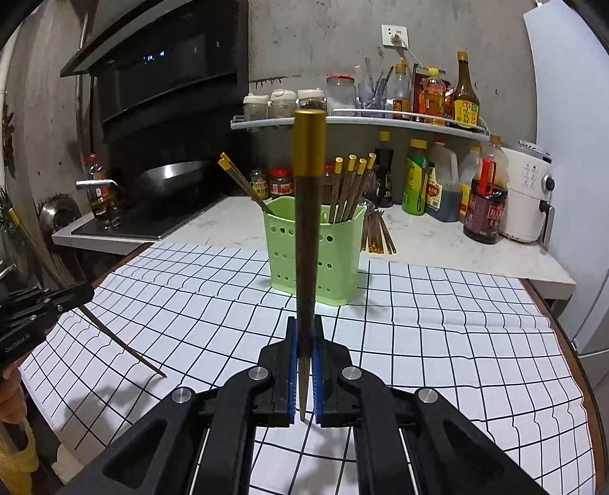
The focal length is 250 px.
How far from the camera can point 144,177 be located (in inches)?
32.35

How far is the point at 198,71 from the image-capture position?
2.273 feet

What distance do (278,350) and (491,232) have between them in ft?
2.22

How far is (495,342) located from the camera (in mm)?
257

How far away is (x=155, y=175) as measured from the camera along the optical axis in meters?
0.87

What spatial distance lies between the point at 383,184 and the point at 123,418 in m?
0.84

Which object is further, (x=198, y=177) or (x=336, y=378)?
(x=198, y=177)

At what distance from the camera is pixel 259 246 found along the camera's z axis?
554 mm

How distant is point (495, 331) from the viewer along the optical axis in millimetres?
276

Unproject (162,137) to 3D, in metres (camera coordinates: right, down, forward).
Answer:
(-0.608, -0.485, 0.867)

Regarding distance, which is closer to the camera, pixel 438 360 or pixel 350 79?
pixel 438 360

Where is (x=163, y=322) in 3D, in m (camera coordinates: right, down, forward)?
(-0.218, 0.112, 0.324)

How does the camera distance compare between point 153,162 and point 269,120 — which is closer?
point 269,120

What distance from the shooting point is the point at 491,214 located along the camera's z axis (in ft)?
1.66

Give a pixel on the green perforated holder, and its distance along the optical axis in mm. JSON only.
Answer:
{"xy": [343, 263], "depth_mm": 335}

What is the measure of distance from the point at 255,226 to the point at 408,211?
1.563 ft

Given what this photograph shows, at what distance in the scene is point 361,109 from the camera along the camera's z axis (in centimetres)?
63.1

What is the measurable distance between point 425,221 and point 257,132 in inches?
25.41
